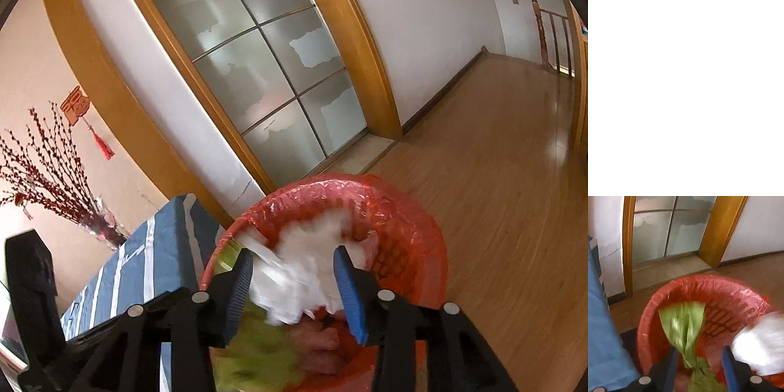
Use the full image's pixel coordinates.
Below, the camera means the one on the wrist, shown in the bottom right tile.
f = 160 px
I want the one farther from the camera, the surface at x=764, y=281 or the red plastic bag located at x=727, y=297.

The surface at x=764, y=281 is further away.

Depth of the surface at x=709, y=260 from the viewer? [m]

Close to 1.65 metres.

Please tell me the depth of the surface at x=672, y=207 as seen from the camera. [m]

Somewhere near 1.17 metres.

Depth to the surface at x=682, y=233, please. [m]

Estimated at 1.45 metres.

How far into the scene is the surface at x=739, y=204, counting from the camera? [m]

About 1.14 metres.

